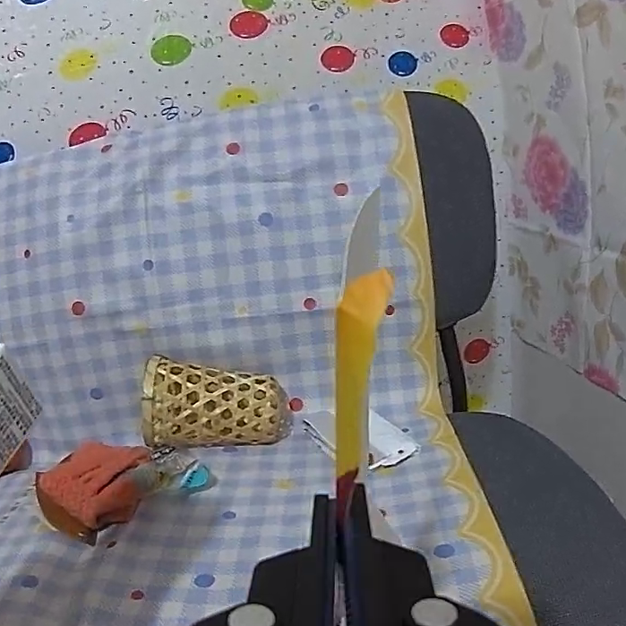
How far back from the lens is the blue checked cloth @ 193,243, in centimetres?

54.9cm

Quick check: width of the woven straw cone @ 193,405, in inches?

3.0in

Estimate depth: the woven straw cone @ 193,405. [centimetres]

51.8cm

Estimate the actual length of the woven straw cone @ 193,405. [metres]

0.144m

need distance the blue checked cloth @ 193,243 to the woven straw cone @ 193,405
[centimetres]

16.8cm

